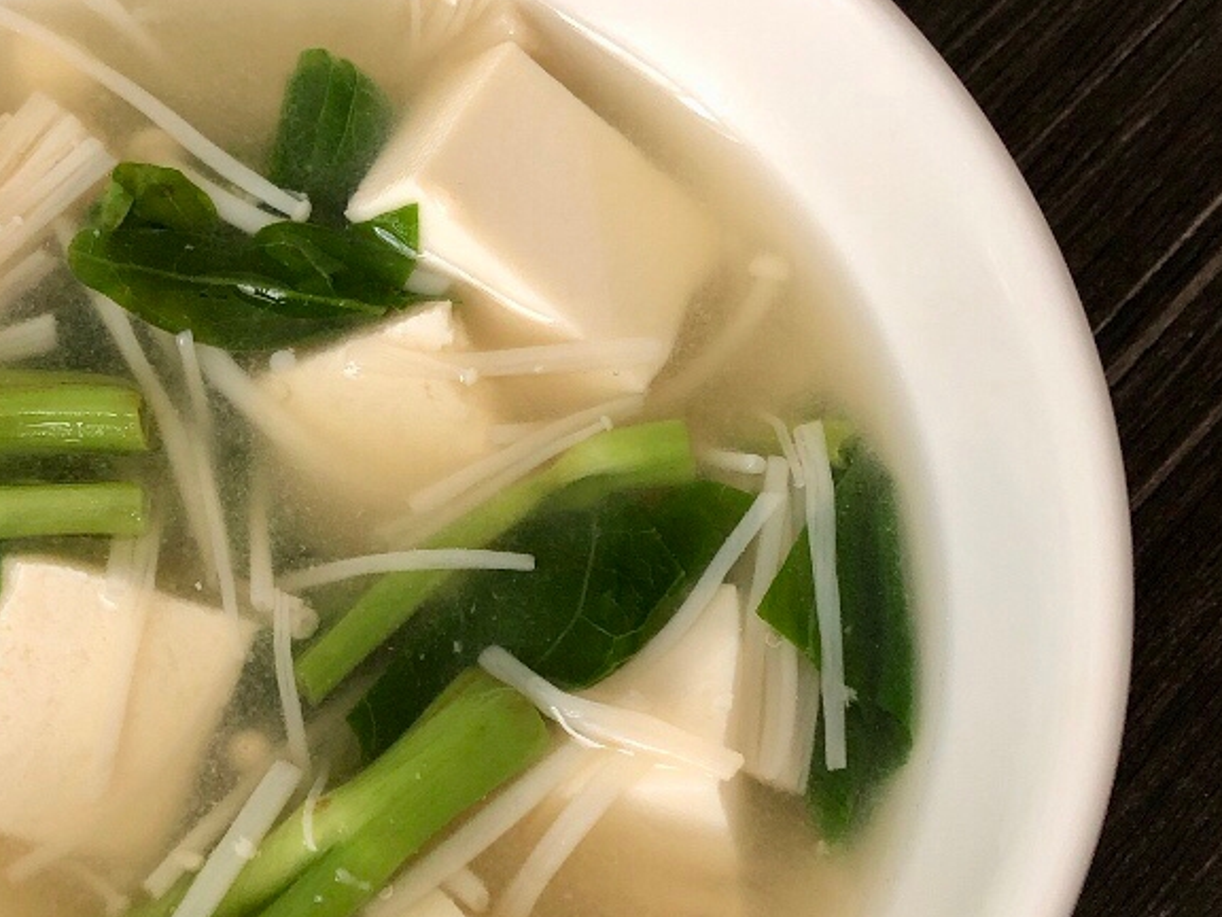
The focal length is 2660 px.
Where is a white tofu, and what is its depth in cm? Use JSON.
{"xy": [544, 213], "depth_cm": 20.6}
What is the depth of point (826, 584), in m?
0.206
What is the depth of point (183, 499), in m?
0.213
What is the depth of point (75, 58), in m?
0.213
